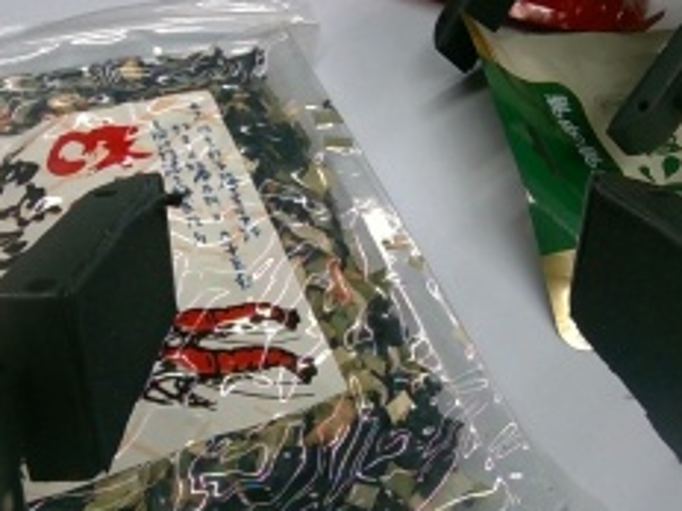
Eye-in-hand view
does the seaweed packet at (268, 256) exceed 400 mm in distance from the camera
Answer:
No
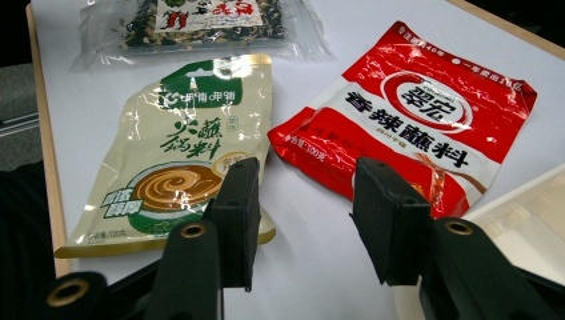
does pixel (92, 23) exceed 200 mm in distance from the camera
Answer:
Yes
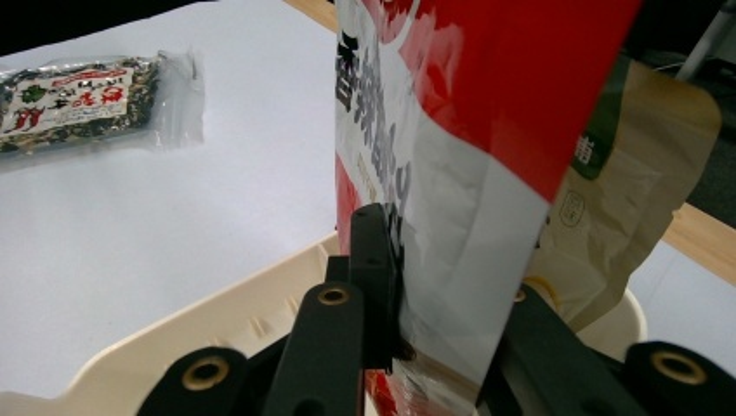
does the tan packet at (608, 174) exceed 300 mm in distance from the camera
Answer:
No
